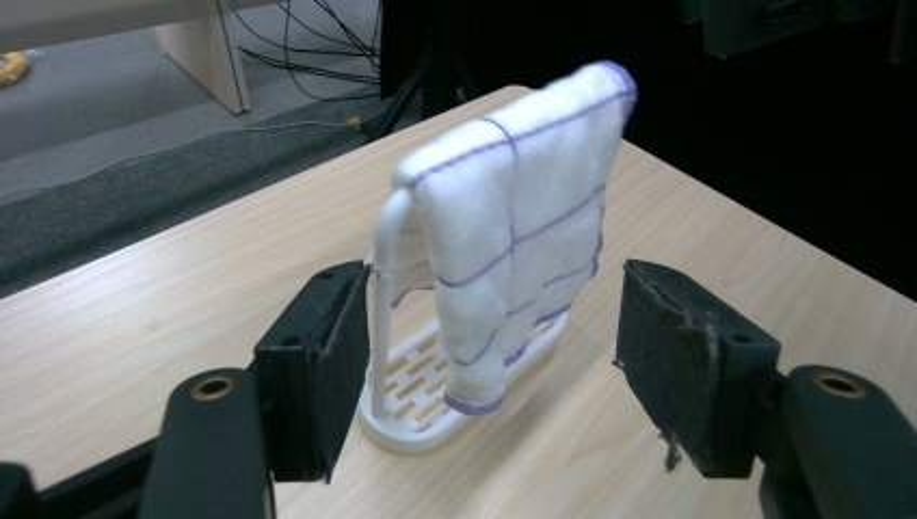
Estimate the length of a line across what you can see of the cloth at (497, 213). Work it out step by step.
Actual span ≈ 13.7 cm
Opposite edges: (453, 406), (524, 96)
Apparent span = √((524 - 453)² + (406 - 96)²) = 318 px
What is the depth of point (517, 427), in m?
0.30
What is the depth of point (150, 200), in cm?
125.0
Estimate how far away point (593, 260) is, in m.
0.25
